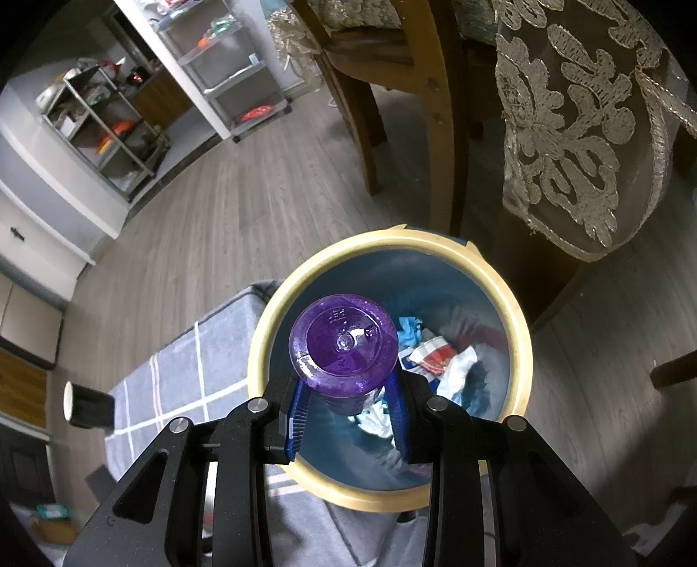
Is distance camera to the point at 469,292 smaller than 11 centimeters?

No.

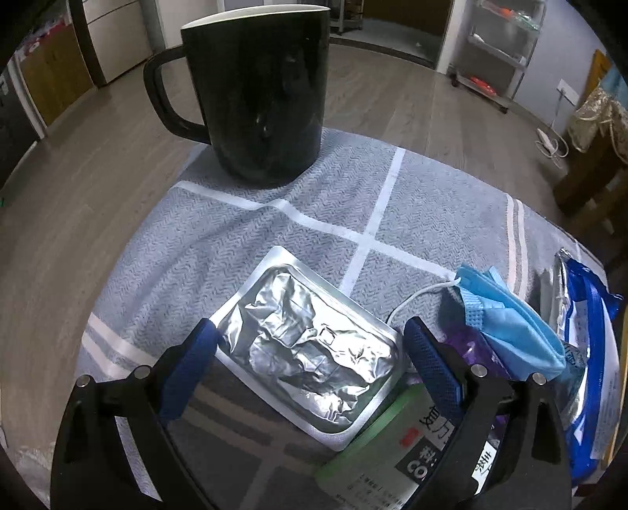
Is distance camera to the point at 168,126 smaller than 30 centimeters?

Yes.

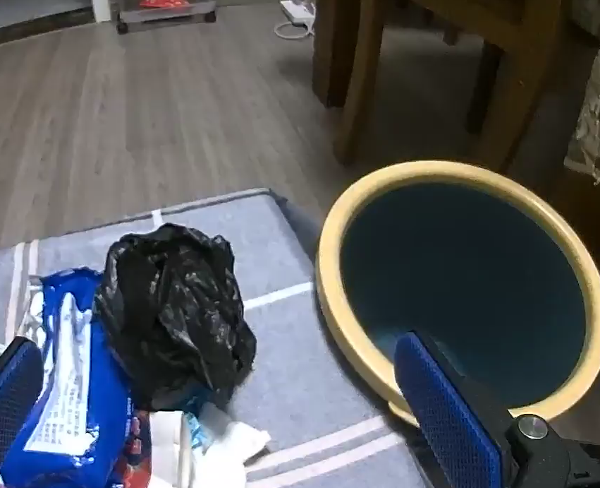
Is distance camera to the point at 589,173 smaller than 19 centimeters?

No.

